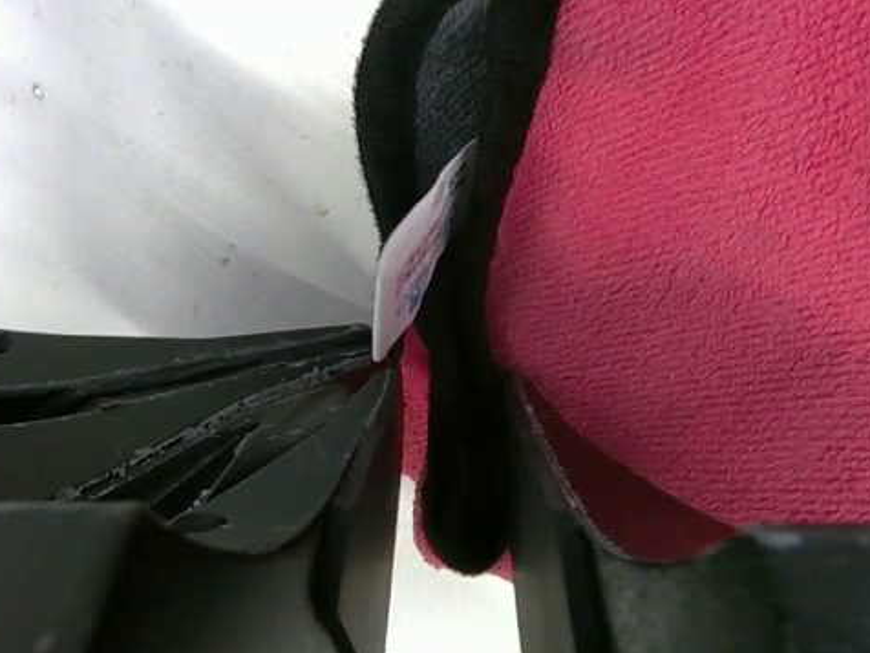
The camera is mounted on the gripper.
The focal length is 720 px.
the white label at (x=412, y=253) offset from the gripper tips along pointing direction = 0.005 meters.
